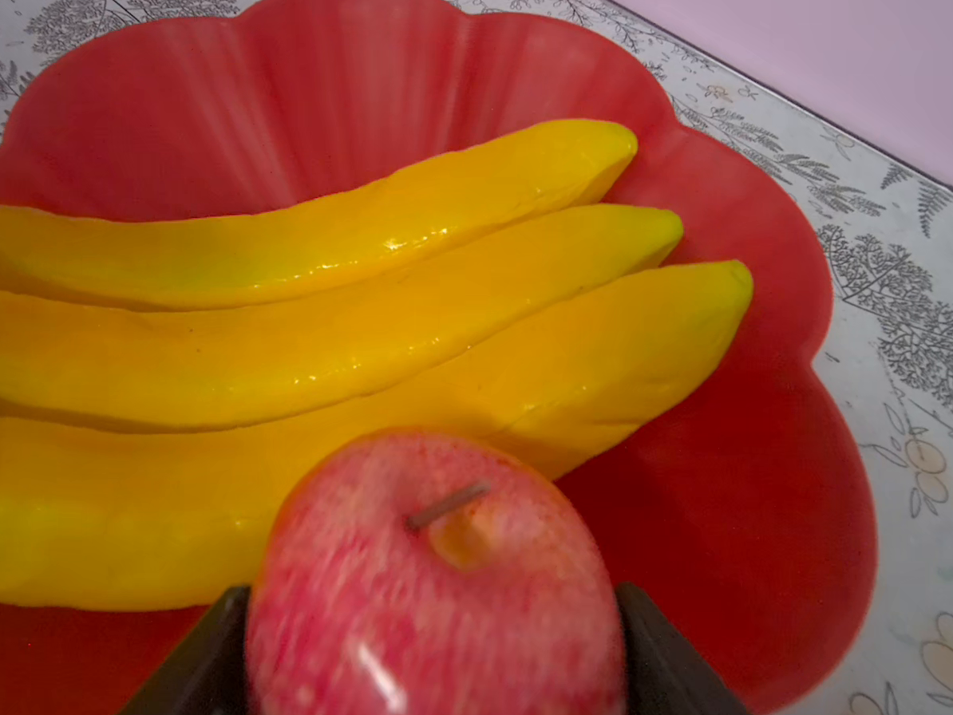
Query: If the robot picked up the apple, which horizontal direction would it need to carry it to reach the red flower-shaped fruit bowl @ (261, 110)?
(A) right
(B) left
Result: (B)
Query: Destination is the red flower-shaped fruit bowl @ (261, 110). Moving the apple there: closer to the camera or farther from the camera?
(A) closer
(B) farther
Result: (B)
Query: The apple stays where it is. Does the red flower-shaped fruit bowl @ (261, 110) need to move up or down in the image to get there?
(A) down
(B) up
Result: (A)
